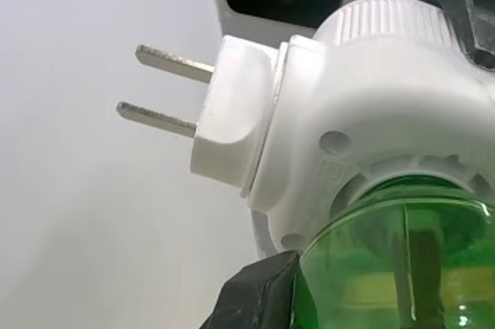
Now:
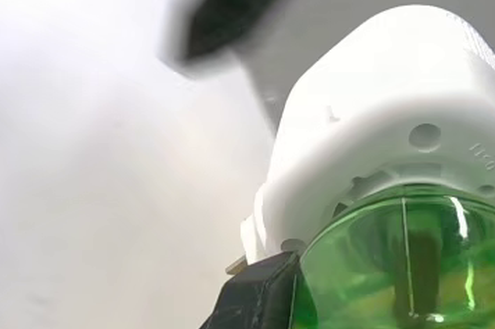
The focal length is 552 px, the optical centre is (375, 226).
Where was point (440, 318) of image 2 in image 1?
moved
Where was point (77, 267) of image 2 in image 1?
out of view
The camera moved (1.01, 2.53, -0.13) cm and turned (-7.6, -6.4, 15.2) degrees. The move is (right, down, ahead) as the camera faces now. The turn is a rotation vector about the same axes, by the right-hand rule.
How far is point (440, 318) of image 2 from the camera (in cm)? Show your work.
In image 1: it moved, so can't triangulate
Depth by eye ≈ 7.3 cm
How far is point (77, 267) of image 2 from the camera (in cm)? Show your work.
In image 1: out of view, so can't triangulate
Depth by eye ≈ 29.3 cm
